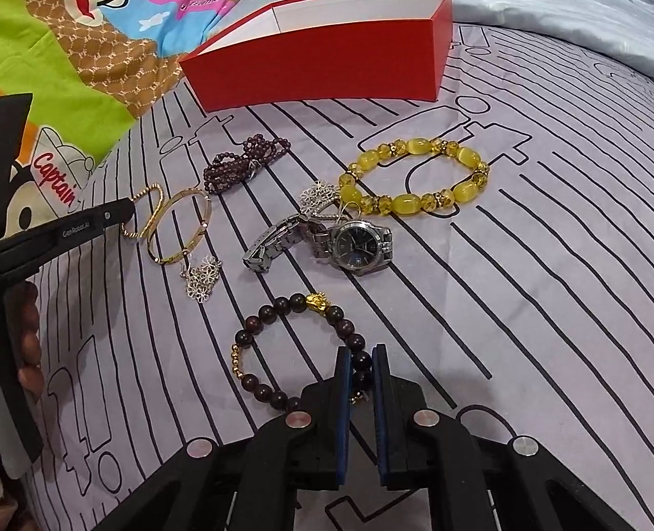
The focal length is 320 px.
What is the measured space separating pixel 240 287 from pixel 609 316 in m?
0.181

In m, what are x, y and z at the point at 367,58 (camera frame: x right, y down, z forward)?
(0.024, -0.145, 0.188)

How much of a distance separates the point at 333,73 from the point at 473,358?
211mm

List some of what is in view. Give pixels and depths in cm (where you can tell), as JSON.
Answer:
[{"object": "open red box", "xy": [319, 66], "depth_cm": 20.7}, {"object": "dark bead bracelet", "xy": [299, 345]}, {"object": "watch", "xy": [350, 244], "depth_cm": 14.4}, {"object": "yellow bead bracelet", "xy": [412, 180]}]

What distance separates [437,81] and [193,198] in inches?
7.69

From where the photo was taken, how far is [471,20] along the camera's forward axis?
279 millimetres

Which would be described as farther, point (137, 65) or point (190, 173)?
point (137, 65)

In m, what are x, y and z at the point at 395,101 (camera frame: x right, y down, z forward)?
(0.048, -0.122, 0.211)

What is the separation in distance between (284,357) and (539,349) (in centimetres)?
11.0

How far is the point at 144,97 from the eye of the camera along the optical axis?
1.383 ft

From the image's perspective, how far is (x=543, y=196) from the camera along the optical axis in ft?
0.461

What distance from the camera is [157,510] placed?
47mm

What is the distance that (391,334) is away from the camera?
5.09 inches

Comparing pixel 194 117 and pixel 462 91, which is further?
pixel 194 117

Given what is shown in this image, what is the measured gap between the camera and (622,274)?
10.6 centimetres

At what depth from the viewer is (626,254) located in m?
0.109

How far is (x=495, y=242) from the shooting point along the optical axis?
0.447 feet

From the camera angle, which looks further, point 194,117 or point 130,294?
point 194,117
